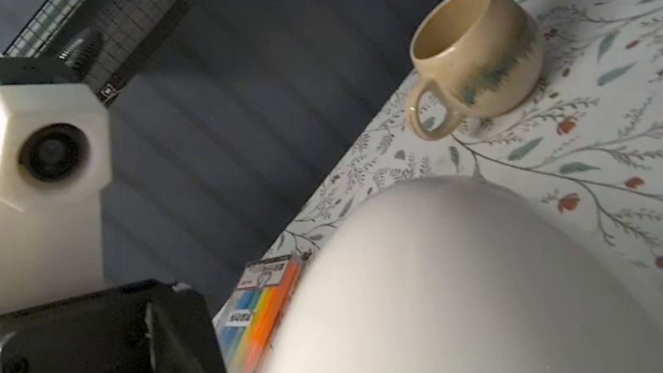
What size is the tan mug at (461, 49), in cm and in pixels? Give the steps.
Real size ~ 11.5 cm
Edge pixels: (443, 1), (488, 116)
Size in pixels = sqrt((488 - 443)**2 + (116 - 1)**2) = 123 px
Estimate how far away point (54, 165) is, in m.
0.17
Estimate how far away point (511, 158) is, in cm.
45.6
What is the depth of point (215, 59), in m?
0.72
